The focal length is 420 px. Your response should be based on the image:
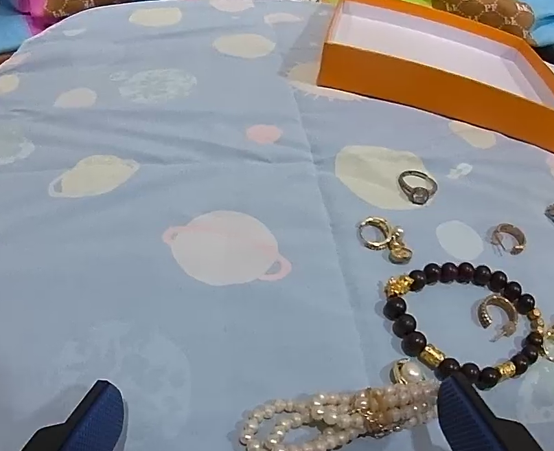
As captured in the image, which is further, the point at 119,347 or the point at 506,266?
the point at 506,266

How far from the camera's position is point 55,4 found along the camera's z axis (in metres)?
0.45

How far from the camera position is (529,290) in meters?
0.17

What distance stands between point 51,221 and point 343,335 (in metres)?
0.14

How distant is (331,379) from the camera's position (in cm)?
13.4

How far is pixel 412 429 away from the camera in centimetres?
12.2

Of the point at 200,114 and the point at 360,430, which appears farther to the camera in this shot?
the point at 200,114

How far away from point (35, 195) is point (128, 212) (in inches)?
2.10

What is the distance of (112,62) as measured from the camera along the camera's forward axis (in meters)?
0.29

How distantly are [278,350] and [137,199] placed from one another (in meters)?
0.10

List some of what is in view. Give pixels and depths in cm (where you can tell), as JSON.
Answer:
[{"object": "pearl bracelet", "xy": [339, 423]}, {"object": "ring", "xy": [416, 188]}, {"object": "empty orange box", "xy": [449, 86], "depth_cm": 25.0}, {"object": "dark bead bracelet", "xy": [456, 324]}]

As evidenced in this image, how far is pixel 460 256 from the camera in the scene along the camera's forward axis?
17.9 centimetres

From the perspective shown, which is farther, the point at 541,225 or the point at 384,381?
the point at 541,225

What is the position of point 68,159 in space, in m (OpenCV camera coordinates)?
(-0.111, -0.037, 0.206)

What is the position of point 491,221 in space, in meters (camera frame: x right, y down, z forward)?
(0.110, -0.004, 0.199)

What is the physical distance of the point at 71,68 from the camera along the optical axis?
0.929 ft

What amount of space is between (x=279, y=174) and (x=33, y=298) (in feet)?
0.41

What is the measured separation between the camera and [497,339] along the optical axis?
0.15 metres
